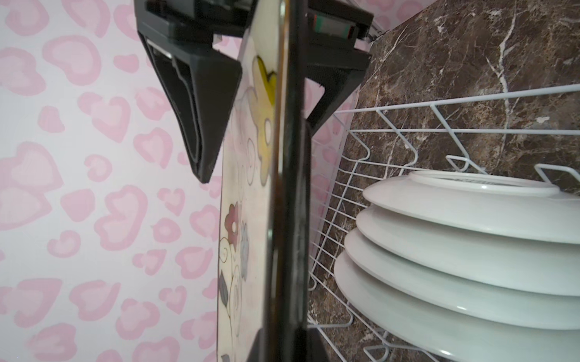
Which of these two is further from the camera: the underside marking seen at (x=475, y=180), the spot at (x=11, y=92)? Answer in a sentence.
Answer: From the camera's viewpoint, the farther of the underside marking seen at (x=475, y=180) and the spot at (x=11, y=92) is the spot at (x=11, y=92).
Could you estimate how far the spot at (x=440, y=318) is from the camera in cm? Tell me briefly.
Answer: The depth of the spot at (x=440, y=318) is 16.7 cm.
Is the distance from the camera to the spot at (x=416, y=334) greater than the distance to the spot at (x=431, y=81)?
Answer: Nope.
